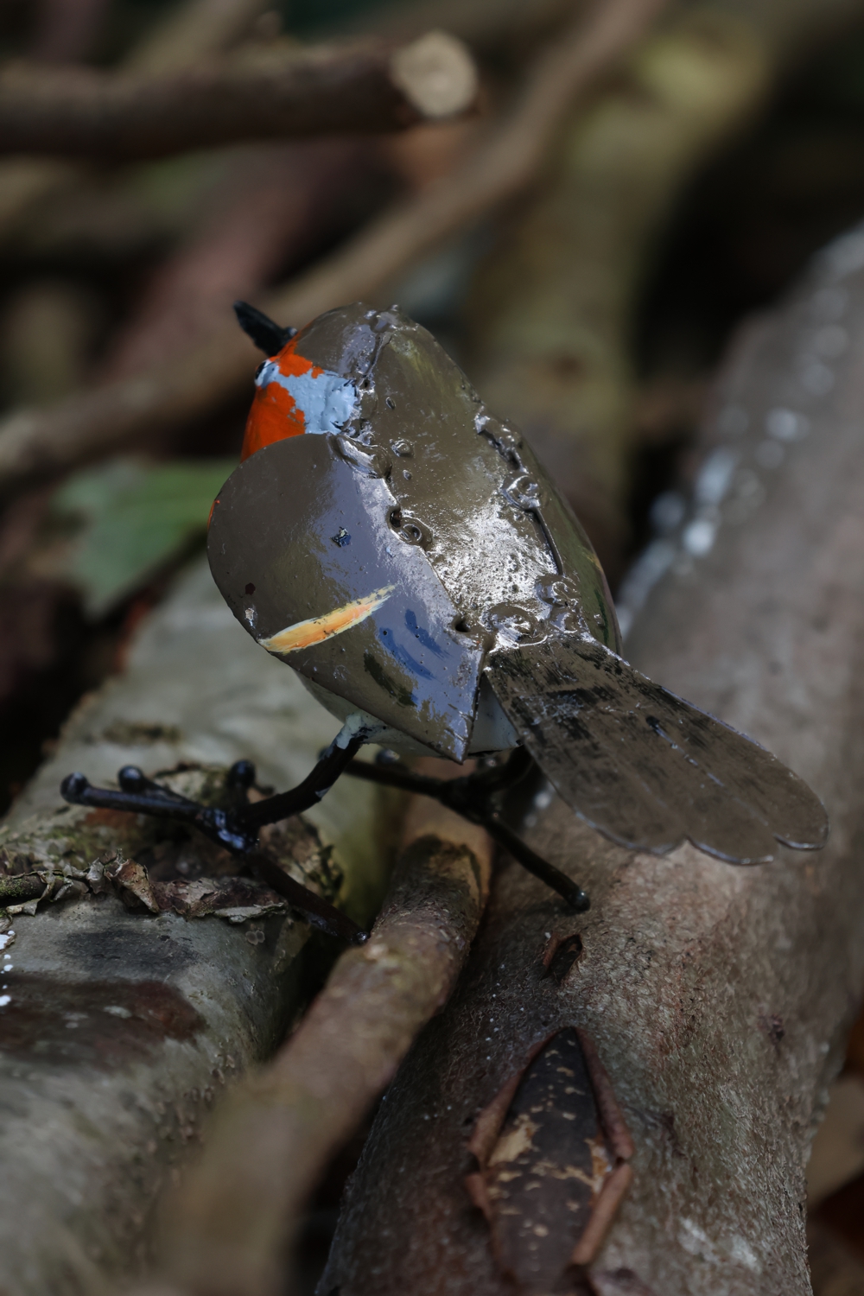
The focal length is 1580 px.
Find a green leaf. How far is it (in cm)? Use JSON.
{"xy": [134, 521], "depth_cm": 37.6}
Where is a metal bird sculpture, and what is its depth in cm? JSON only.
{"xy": [451, 614], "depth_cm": 22.7}
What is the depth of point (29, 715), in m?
0.387
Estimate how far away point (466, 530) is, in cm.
23.6
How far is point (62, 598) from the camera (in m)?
0.379
